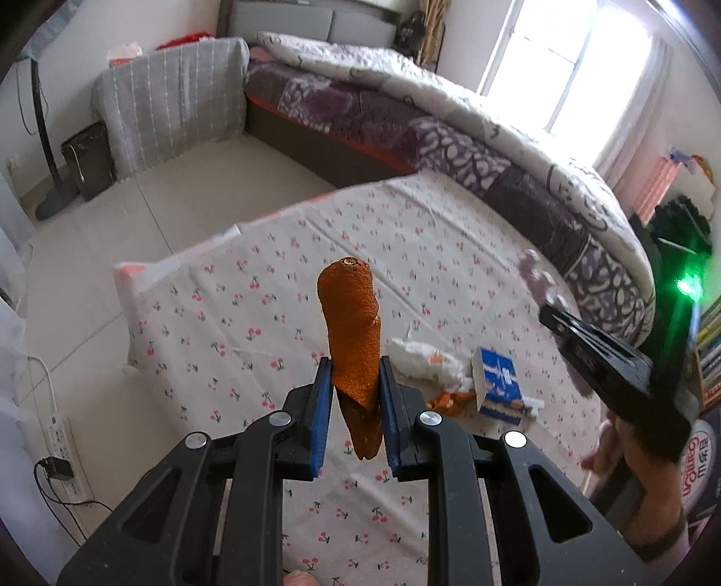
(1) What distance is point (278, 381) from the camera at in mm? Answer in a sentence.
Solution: By my estimate, point (278, 381) is 265 mm from the camera.
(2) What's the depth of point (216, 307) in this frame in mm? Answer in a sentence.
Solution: From the viewpoint of this photo, point (216, 307) is 296 mm away.
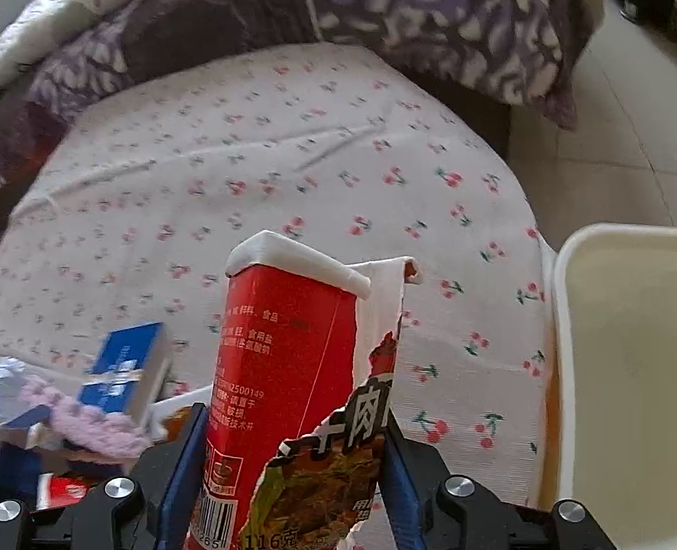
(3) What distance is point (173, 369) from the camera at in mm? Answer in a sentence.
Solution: By my estimate, point (173, 369) is 235 mm from the camera.
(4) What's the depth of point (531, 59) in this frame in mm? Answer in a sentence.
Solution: From the viewpoint of this photo, point (531, 59) is 325 mm away.
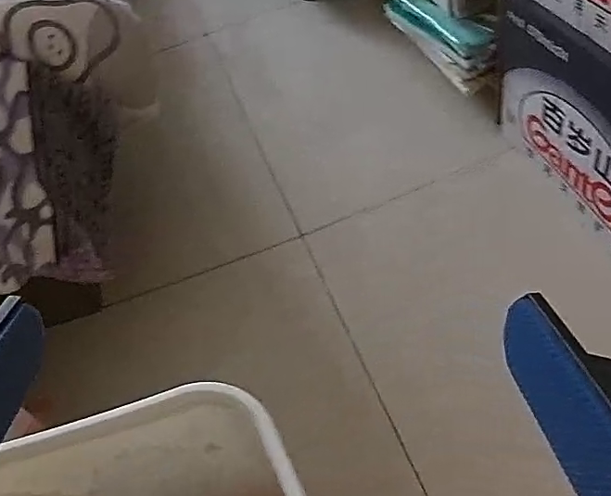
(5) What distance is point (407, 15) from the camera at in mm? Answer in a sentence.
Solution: By my estimate, point (407, 15) is 822 mm from the camera.
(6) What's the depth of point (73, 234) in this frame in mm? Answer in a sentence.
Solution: From the viewpoint of this photo, point (73, 234) is 528 mm away.
